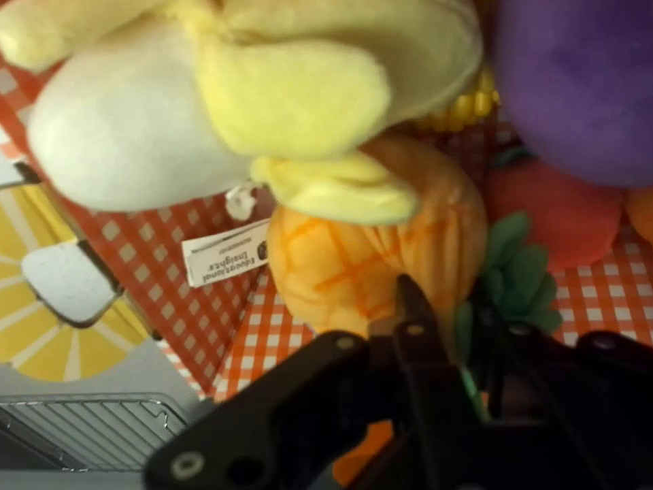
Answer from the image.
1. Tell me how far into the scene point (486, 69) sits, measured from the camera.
About 15.3 centimeters.
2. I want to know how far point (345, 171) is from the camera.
About 12.6 centimeters.
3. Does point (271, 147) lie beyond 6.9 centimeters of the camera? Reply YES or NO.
YES.
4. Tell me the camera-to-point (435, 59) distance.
About 13.0 centimeters.
